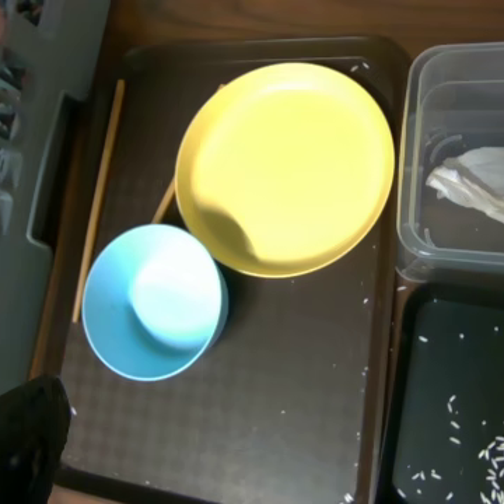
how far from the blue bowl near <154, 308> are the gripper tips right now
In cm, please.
32.3 cm.

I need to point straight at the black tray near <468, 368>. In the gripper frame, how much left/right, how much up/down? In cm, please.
Right by 13.2 cm, down by 14.5 cm.

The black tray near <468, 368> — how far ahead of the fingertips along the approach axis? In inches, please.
7.6 in.

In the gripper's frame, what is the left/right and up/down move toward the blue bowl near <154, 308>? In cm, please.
Left by 11.6 cm, down by 14.0 cm.

